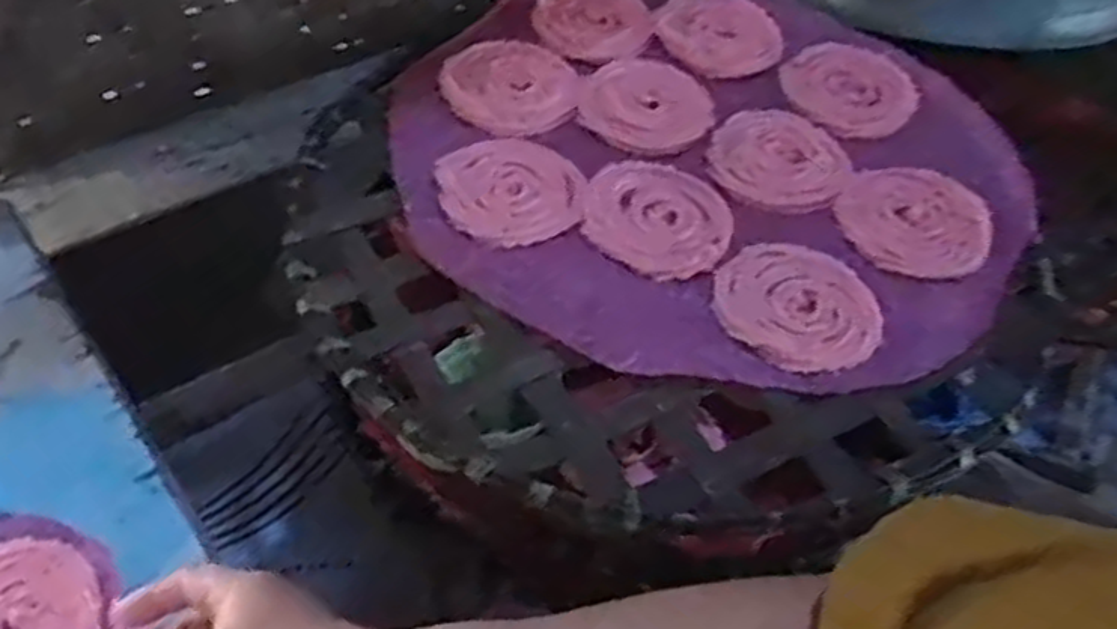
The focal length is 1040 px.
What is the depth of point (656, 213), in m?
0.526
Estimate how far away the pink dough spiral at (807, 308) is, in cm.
50.2
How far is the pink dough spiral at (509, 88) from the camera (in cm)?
59.3
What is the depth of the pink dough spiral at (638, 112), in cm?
58.5
